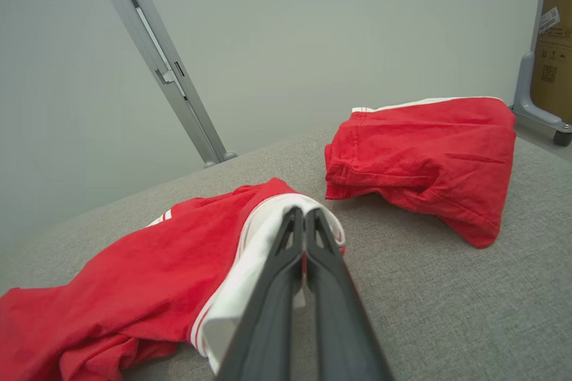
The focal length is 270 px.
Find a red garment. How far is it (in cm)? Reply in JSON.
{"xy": [424, 154], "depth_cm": 18.6}
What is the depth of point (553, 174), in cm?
23.5
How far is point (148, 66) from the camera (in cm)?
56.3
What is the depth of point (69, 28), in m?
0.49
